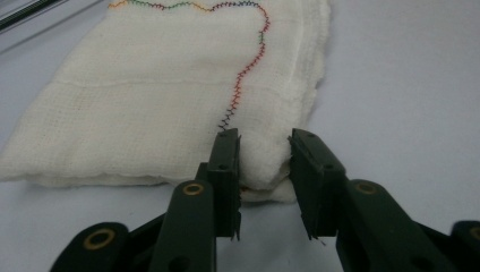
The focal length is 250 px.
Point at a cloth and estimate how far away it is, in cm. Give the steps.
Position in the image: (186, 70)
Endpoints: (50, 82), (313, 102)
Size in pixels = √((313 - 50)² + (102 - 82)²) = 264 px
True size ≈ 12.2 cm
Depth = focal length × true size / size in pixels = 250 × 12.2 / 264 = 11.6 cm
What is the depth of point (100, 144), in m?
0.110
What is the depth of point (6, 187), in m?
0.123
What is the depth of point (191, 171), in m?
0.091
